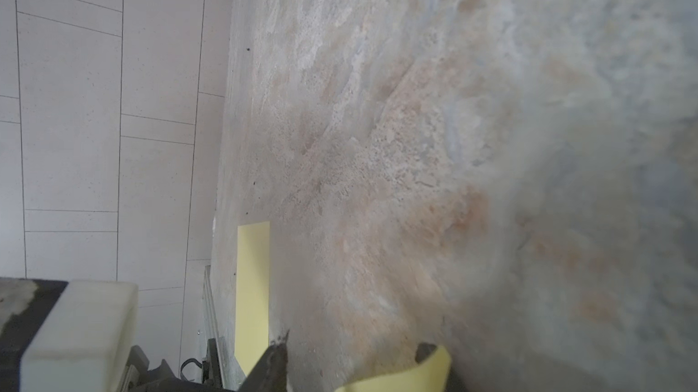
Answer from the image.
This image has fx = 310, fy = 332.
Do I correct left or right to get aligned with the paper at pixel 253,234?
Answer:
Left
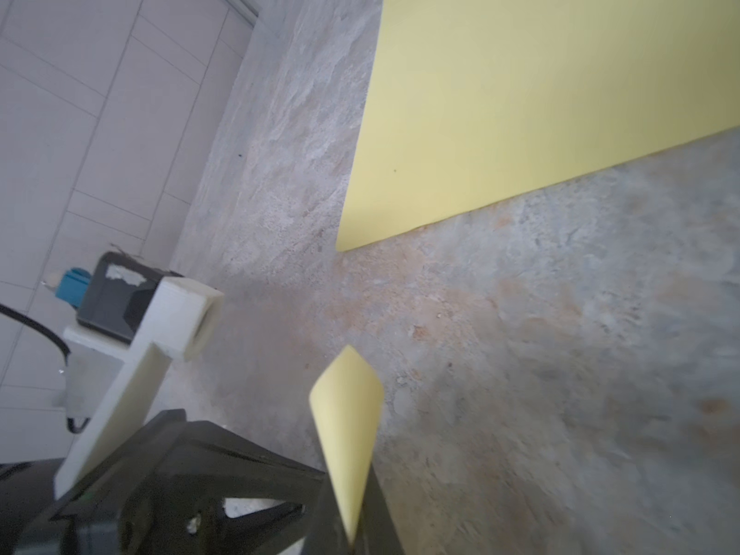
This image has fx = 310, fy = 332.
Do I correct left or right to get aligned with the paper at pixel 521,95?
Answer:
Right
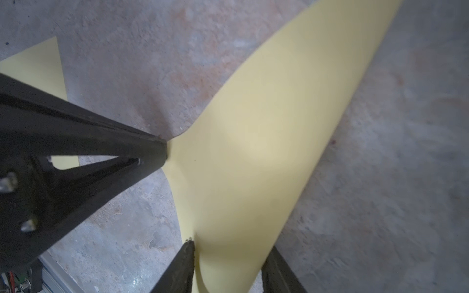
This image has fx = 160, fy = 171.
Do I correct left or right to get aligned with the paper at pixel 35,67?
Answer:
Left
